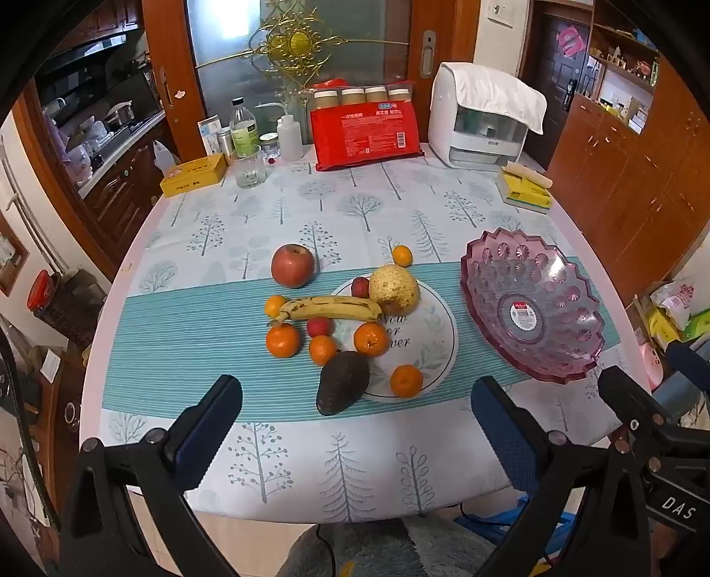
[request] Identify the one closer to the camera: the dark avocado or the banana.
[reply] the dark avocado
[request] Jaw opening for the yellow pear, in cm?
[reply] about 7 cm
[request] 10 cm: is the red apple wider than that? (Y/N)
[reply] N
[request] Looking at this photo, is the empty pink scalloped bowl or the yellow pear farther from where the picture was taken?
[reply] the empty pink scalloped bowl
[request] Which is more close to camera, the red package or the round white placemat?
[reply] the round white placemat
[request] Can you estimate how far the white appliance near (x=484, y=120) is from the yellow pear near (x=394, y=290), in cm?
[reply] about 55 cm
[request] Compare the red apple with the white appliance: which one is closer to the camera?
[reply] the red apple
